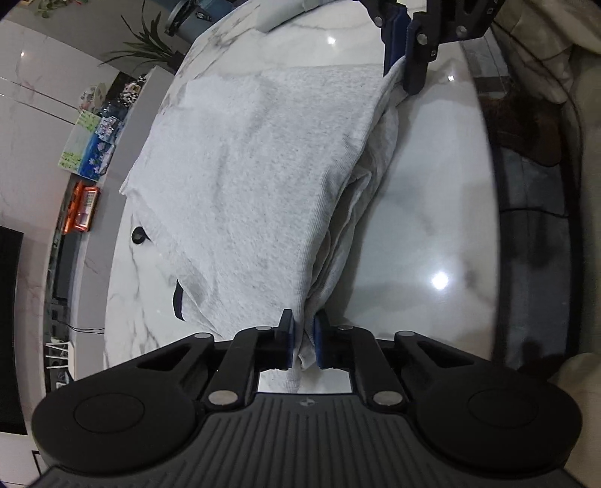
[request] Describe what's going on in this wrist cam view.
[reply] The gripper at the bottom edge has its fingers at one end of a light grey cloth, and another black gripper is at the cloth's far corner. The cloth is spread over a glossy table with a marble pattern. A ledge with assorted small items and a spiky plant are in the background.
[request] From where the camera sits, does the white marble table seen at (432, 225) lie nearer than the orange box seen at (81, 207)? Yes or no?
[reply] Yes.
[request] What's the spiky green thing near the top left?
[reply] It's a plant with long, narrow leaves.
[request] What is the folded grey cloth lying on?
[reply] It's lying on a shiny white marble-patterned table.
